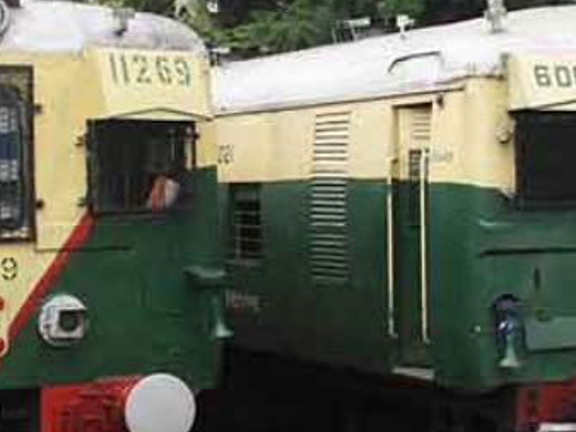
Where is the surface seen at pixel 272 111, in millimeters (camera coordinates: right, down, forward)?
(-103, -700, 11651)

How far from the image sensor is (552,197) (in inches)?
359

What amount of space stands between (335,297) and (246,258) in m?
1.61

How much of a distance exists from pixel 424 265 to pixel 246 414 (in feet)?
14.7

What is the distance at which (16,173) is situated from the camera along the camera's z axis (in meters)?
8.37

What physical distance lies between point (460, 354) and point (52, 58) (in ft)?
8.59

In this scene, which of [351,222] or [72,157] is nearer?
[72,157]

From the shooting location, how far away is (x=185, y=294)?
8.73m

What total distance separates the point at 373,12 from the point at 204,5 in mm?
7747

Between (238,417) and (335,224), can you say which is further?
(238,417)

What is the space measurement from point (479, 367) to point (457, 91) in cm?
146

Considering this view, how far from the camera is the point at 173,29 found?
8795mm

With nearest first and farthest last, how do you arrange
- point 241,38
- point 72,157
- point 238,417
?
point 72,157 < point 238,417 < point 241,38

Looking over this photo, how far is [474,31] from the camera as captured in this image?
31.7ft

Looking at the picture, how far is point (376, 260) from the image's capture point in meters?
10.1

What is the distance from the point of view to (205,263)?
8.80 metres

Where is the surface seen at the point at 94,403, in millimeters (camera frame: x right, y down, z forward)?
(-938, 913, 8410)

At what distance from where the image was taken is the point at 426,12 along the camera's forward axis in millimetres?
19095

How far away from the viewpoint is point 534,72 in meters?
8.88

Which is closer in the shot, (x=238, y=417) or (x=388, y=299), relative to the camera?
(x=388, y=299)

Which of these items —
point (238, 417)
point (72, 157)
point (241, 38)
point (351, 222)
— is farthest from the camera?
point (241, 38)

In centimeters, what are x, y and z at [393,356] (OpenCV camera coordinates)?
(61, 81, 993)

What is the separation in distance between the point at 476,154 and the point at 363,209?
54.8 inches
